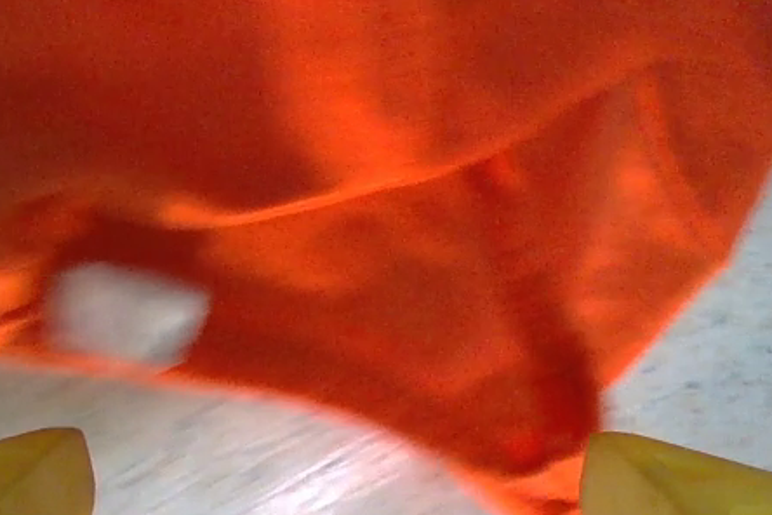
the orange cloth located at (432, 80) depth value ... 12.3cm.
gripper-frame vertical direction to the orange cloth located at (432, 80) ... Up.
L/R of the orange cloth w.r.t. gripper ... Right.
